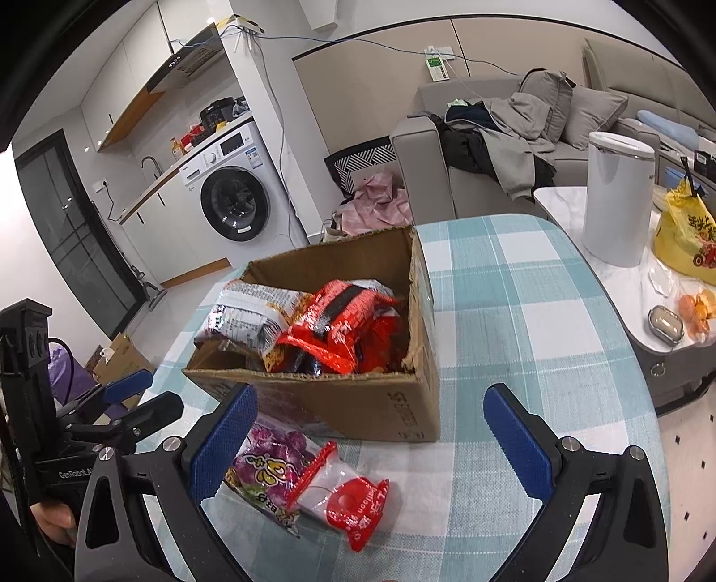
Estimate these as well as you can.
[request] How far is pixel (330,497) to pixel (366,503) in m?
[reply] ~0.025 meters
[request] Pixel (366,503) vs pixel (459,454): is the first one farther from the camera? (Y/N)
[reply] N
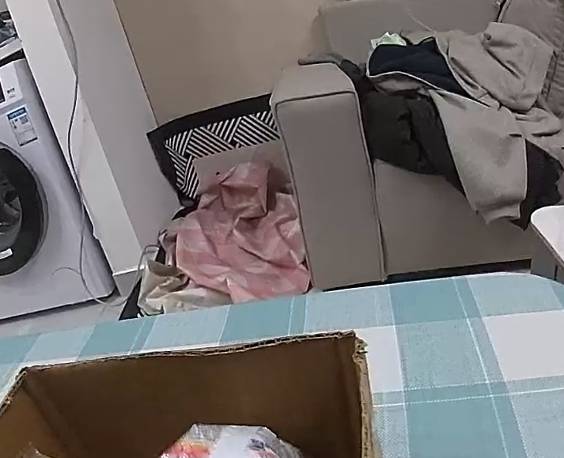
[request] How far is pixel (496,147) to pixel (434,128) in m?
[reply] ~0.143 meters
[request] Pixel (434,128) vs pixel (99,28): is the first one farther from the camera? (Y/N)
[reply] N
